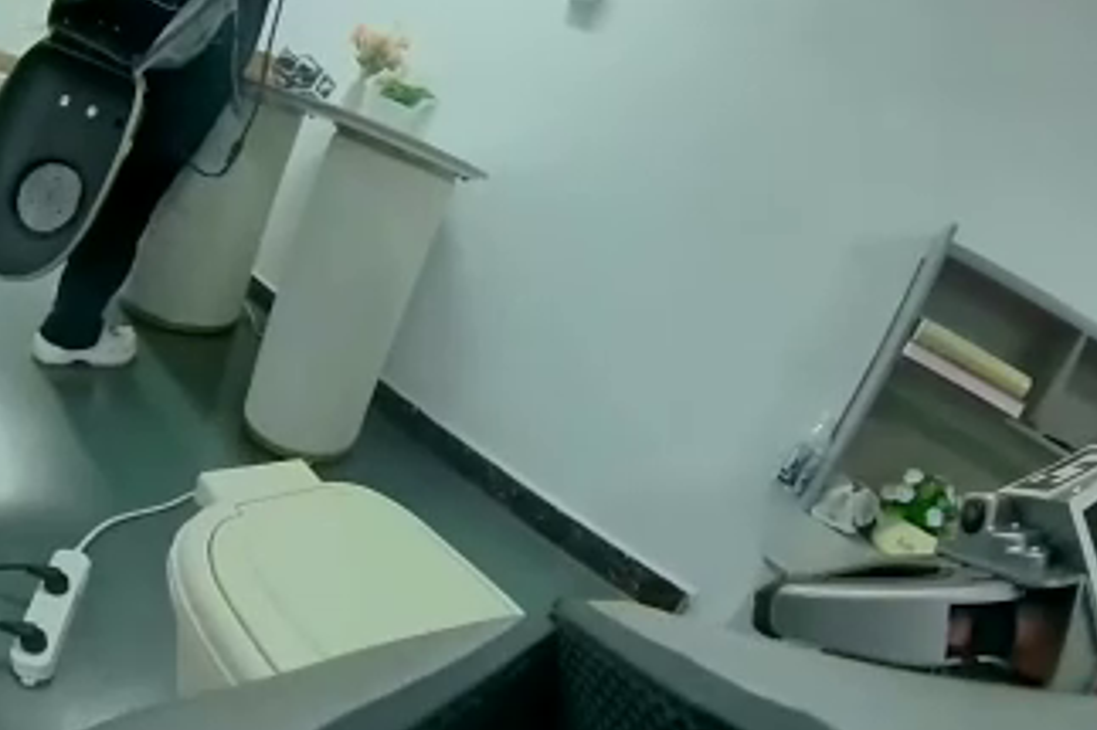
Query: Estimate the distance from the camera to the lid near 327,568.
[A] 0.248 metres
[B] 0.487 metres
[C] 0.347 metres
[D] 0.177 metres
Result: [C]
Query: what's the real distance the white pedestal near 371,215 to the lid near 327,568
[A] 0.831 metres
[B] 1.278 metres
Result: [A]
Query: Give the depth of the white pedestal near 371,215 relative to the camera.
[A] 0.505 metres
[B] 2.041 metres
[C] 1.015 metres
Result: [C]
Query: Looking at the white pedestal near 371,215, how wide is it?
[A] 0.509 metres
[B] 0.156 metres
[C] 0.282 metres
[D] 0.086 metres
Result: [C]
